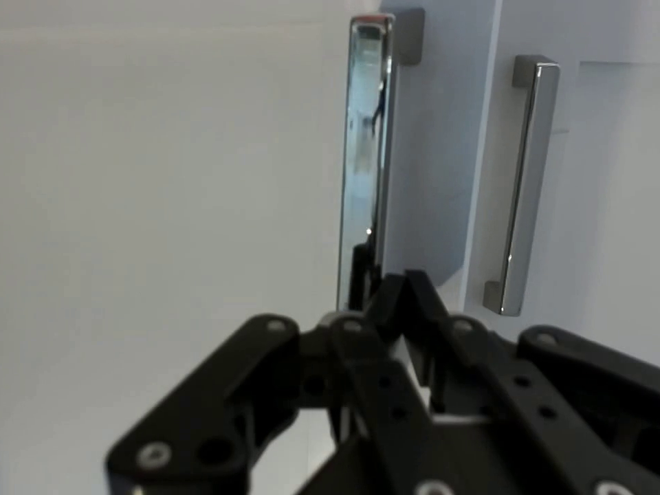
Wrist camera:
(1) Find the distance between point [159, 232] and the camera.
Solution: Depth: 331 mm.
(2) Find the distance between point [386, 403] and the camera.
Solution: Depth: 92 mm.
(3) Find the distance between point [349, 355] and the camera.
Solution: Depth: 112 mm.
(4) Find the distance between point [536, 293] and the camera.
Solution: Depth: 331 mm.
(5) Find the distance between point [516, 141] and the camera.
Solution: Depth: 303 mm.
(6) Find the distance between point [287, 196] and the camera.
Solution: Depth: 321 mm.
